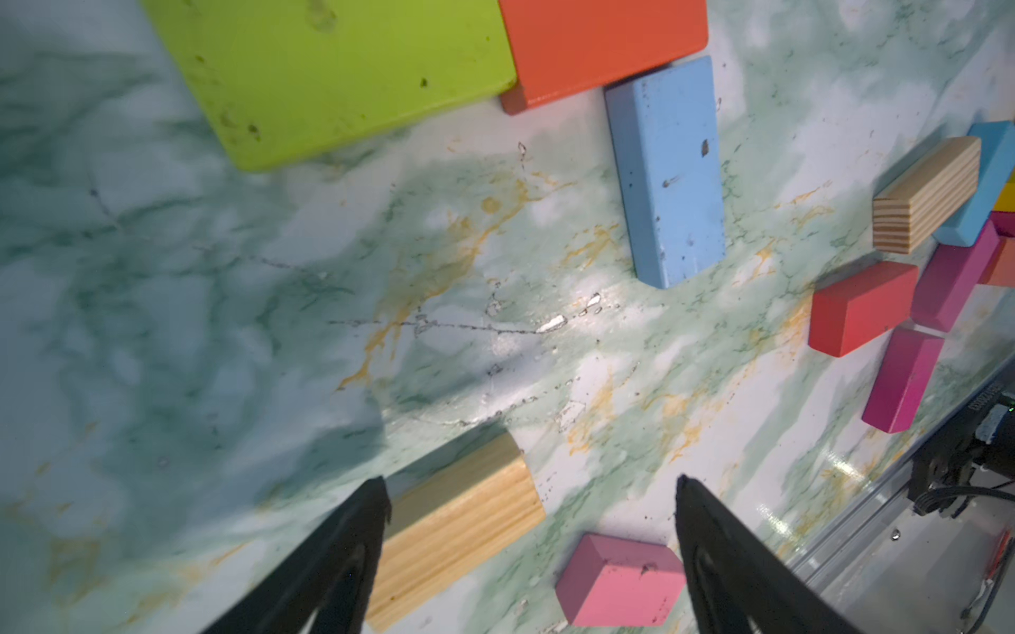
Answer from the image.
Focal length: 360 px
- lens-to-lime-green block at [329, 72] distance: 0.068 m
- proximity winner the orange block at [599, 44] vs the plain striped wooden block at [456, 527]: The orange block
- the light-blue block at [670, 176] width, estimated: 0.031 m
- measured depth of the light-blue block at [670, 176]: 0.107 m
